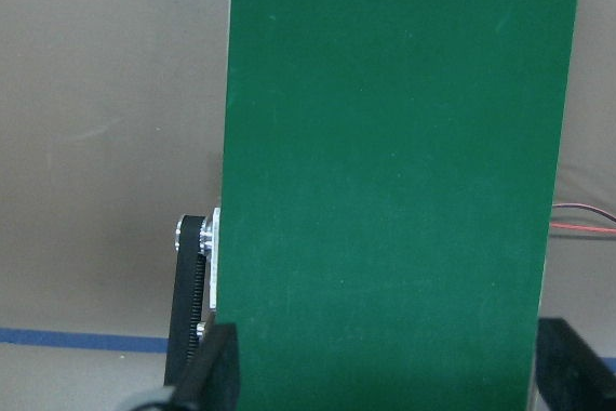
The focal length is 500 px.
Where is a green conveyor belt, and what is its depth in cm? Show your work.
Position in the image: (401, 31)
Edges: (225, 142), (556, 158)
Span in pixels = √((556 − 225)² + (158 − 142)²) = 331 px
Physical span ≈ 14.5 cm
Distance = focal length × physical span / span in pixels = 500 × 14.5 / 331 = 21.9 cm
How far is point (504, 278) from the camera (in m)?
0.231
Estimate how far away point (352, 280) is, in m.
0.230
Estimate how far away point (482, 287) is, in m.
0.231
